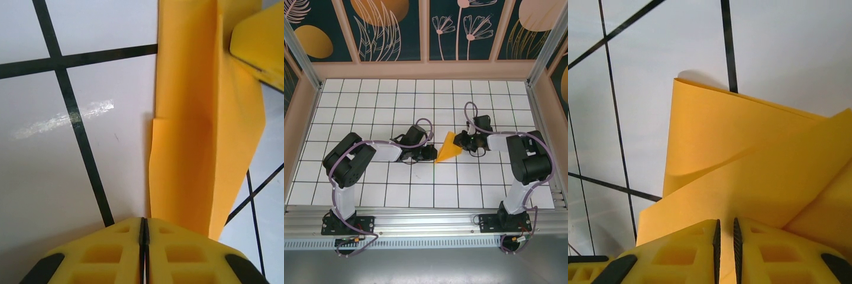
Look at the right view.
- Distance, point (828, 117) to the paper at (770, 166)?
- about 23 millimeters
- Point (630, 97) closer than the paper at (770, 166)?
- no
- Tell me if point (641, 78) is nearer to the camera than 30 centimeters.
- yes
